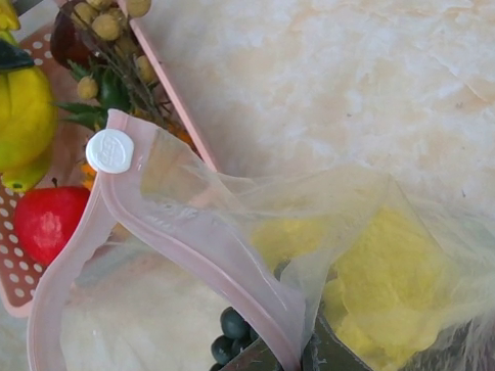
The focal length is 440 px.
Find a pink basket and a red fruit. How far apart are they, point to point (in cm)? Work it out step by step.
Pink basket: at (17, 271), depth: about 38.8 cm
Red fruit: at (51, 206), depth: about 38.1 cm
Offset across the image: about 6.6 cm
Depth offset = 38.8 - 38.1 = 0.7 cm
Straight-line distance = sqrt(offset across the image^2 + depth offset^2) = sqrt(6.6^2 + 0.7^2) = 6.6 cm
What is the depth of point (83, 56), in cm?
41.4
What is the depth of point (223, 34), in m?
0.466
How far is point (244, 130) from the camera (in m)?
0.440
